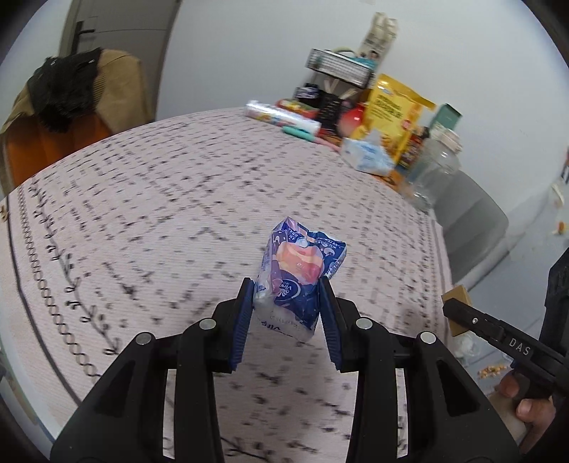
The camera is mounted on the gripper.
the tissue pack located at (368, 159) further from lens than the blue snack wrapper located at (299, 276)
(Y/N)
Y
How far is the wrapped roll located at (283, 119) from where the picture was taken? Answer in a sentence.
The camera sees the wrapped roll located at (283, 119) at a depth of 522 millimeters.
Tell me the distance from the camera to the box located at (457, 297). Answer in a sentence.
The distance from the camera to the box located at (457, 297) is 149 millimeters.
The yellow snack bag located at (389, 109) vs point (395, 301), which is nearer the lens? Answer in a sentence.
From the camera's viewpoint, the closer of the yellow snack bag located at (389, 109) and point (395, 301) is point (395, 301).
